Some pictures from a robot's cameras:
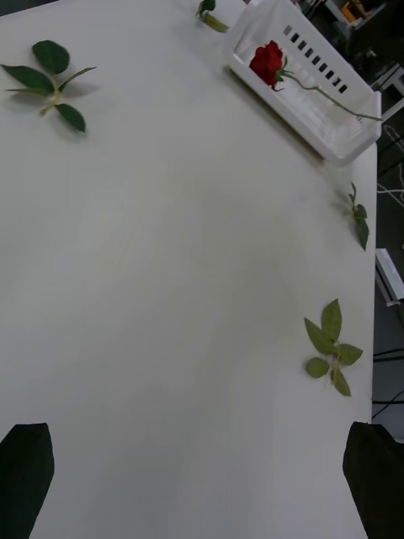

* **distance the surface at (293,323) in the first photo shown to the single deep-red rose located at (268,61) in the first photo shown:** 20 inches
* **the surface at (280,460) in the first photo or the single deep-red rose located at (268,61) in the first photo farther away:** the single deep-red rose located at (268,61) in the first photo
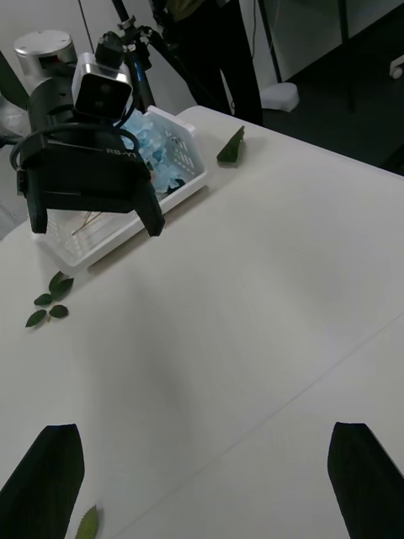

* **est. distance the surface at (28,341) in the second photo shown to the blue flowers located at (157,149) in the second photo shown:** 18 inches
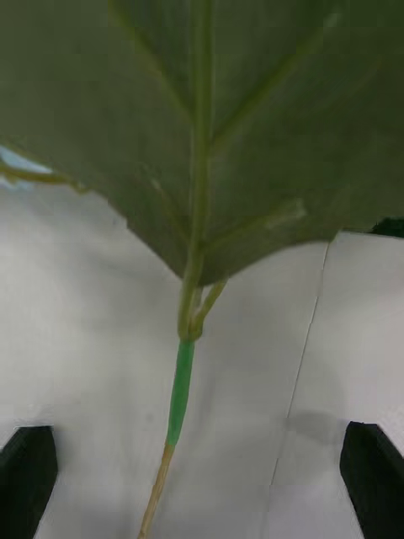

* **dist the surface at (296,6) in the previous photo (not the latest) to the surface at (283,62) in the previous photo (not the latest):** 12 inches
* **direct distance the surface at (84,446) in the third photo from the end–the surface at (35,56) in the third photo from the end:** 18 inches
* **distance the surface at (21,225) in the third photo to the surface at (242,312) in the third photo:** 3 inches
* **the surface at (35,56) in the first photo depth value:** 16 inches
